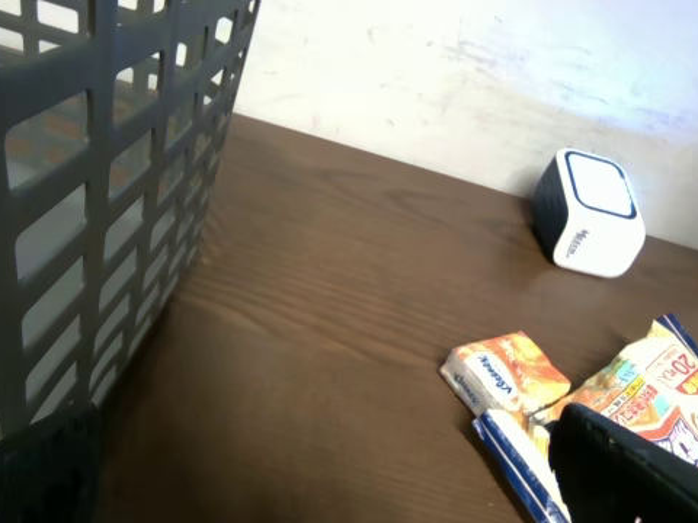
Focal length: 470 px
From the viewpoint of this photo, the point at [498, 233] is 52.8 centimetres away.
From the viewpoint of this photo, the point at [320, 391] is 29.5 centimetres away.
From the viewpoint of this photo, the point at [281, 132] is 57.1 centimetres away.
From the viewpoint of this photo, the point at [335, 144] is 58.8 centimetres away.
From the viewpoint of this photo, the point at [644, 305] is 49.3 centimetres away.
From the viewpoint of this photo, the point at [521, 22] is 50.8 centimetres away.
